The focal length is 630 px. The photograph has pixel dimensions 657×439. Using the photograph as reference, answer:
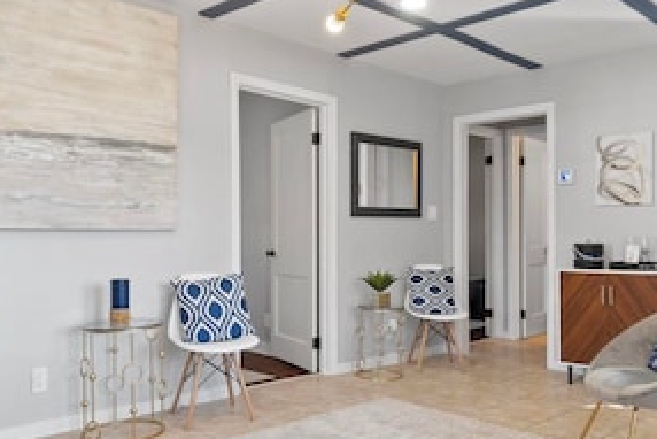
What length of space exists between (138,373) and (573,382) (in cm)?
308

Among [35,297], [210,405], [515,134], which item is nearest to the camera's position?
[35,297]

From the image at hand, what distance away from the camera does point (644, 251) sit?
4605 millimetres

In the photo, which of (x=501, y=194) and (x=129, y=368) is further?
(x=501, y=194)

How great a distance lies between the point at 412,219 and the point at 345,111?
1.17 m

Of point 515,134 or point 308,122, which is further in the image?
point 515,134

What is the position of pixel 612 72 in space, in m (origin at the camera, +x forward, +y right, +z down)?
(4.81, 2.19, -1.13)

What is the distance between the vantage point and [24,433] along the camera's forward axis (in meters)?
3.34

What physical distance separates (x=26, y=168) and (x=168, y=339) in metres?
1.31

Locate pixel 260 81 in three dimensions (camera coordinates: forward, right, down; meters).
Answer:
(4.42, -0.47, -0.96)

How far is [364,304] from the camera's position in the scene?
5.11 metres

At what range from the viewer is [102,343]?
11.9ft

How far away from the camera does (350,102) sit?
16.6 ft

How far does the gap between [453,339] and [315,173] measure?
193 centimetres

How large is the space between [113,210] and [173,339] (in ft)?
2.69

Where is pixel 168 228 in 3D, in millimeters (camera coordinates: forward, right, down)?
(3882, -976, 60)

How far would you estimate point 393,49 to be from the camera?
4736 millimetres

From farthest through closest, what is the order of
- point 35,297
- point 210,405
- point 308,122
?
point 308,122
point 210,405
point 35,297

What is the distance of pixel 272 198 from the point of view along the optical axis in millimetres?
5608

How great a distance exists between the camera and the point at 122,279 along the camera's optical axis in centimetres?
363

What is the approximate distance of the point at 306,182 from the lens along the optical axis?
500cm

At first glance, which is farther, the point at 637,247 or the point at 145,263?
the point at 637,247

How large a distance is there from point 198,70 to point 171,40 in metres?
0.28
